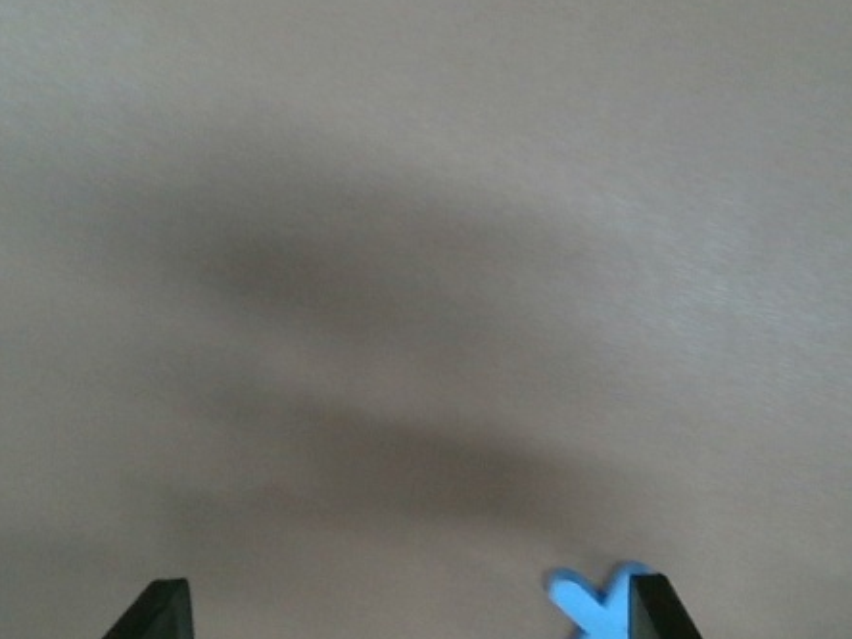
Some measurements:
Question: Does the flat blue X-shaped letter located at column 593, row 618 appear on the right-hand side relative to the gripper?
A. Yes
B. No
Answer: A.

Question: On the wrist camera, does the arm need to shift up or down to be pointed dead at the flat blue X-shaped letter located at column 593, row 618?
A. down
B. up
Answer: A.

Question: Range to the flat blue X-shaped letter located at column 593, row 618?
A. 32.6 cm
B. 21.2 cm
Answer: B.

